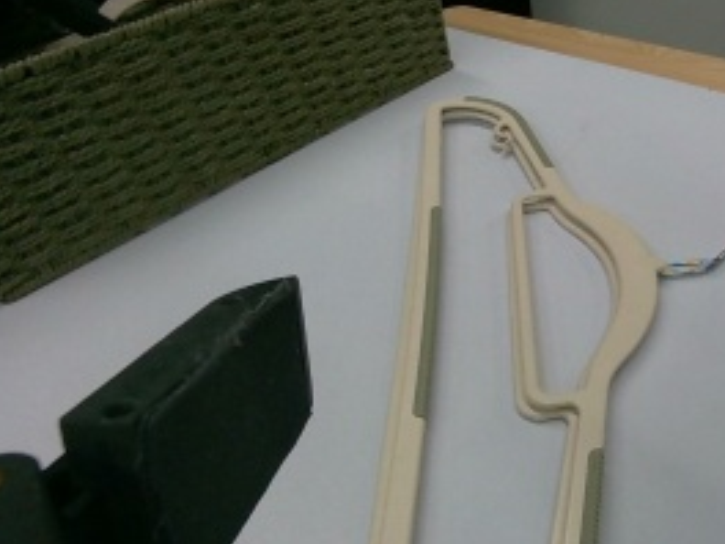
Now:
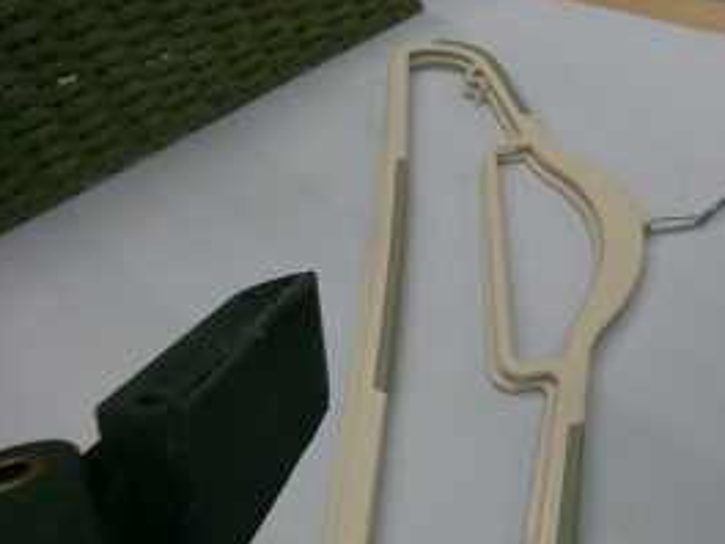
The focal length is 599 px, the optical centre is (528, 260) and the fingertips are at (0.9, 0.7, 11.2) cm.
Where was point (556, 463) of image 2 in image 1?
[578, 484]
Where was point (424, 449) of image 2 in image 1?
[458, 470]
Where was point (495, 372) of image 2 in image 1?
[522, 402]
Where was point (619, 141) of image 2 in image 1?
[635, 193]
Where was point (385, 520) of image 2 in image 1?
[424, 534]
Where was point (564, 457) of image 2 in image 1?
[585, 479]
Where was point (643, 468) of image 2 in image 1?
[658, 491]
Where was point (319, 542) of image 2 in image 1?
out of view
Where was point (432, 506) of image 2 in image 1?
[466, 522]
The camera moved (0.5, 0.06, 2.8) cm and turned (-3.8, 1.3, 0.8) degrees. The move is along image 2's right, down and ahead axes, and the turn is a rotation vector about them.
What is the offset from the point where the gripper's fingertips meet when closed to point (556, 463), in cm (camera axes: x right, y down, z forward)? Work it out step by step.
Same point in image 1: (578, 484)
Lens distortion: small
Corrected for the turn = (578, 484) rotated by (3.8, -1.3, -0.8) degrees = (566, 439)
Parallax in y = 439 - 463 = -24 px
Pixels from centre = 439 - 260 = 179 px
Depth = (focal length × move down - pixels from centre × move ahead) / parallax = (599 × 0.06 - 179 × 2.8) / (-24) = (35.94 - 501.2) / (-24) = -465.26 / (-24) = 19.4 cm
Right of the camera = (x - centre x) × depth / focal length = (556 - 528) × 19.4 / 599 = 0.9 cm
Down from the camera = (y - centre y) × depth / focal length = (463 - 260) × 19.4 / 599 = 6.6 cm
Offset = (right, down, depth) - fingertips = (0.9, 6.6, 19.4) - (0.9, 0.7, 11.2) = (0.0, 5.9, 8.2) cm
Between the fingers? no
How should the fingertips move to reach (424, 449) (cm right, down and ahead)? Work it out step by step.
Same point in image 1: (458, 470)
Lens distortion: small
Corrected for the turn = (458, 470) rotated by (3.8, -1.3, -0.8) degrees = (448, 428)
Parallax in x = 448 - 424 = 24 px
Pixels from centre = 448 - 528 = -80 px
Depth = (focal length × move right - pixels from centre × move ahead) / parallax = (599 × 0.5 - (-80) × 2.8) / 24 = (299.5 - (-224)) / 24 = 523.5 / 24 = 21.8 cm
Right of the camera = (x - centre x) × depth / focal length = (424 - 528) × 21.8 / 599 = -3.8 cm
Down from the camera = (y - centre y) × depth / focal length = (449 - 260) × 21.8 / 599 = 6.9 cm
Offset = (right, down, depth) - fingertips = (-3.8, 6.9, 21.8) - (0.9, 0.7, 11.2) = (-4.7, 6.2, 10.6) cm
Between the fingers? no
